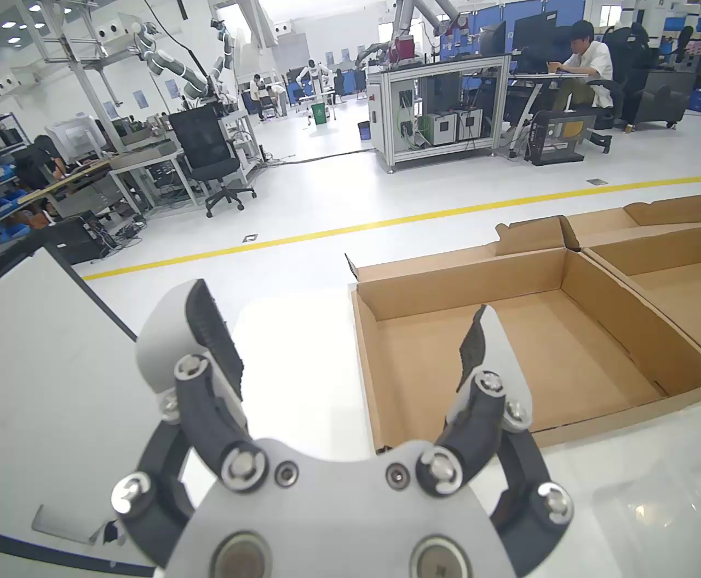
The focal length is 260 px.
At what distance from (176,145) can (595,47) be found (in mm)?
4436

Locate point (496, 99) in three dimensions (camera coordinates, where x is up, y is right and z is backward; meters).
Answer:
(1.961, 1.575, -2.520)

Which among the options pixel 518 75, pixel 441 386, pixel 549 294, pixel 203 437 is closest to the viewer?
pixel 203 437

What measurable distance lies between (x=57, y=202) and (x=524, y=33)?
15.933ft

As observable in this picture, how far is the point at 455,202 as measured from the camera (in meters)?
2.14

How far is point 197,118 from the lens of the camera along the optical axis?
2.60 meters

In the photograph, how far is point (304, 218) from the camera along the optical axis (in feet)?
7.89

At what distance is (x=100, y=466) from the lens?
39.3 cm

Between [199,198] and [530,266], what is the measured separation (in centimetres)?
374.0

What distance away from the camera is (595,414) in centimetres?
24.9

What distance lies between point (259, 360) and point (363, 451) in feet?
0.64

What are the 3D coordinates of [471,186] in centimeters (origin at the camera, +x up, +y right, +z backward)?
(94.9, 116.7, -230.4)

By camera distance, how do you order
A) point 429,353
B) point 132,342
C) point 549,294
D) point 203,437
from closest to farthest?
1. point 203,437
2. point 429,353
3. point 549,294
4. point 132,342

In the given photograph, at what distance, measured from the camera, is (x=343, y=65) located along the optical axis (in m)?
5.08

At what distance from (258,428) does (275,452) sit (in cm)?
29.8

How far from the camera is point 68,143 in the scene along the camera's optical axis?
2.71 m

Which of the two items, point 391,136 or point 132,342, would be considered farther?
point 391,136

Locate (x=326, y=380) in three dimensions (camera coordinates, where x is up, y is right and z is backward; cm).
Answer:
(-11.9, -2.1, -35.7)

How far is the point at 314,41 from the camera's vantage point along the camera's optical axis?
487.2cm

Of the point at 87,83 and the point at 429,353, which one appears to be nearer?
the point at 429,353

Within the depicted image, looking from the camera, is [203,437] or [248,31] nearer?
[203,437]

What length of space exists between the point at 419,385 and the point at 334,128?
5.49 metres

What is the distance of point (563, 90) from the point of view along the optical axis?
2249 mm
